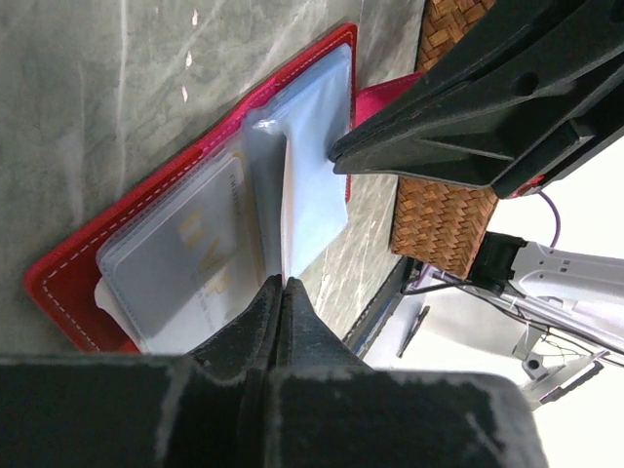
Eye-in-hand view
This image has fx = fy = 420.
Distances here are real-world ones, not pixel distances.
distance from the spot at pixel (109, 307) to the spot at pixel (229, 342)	4.5 cm
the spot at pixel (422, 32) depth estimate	27.2 cm
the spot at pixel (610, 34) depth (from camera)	13.5 cm
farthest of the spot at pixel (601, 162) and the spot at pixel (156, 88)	The spot at pixel (601, 162)
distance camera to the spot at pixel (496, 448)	3.0 cm
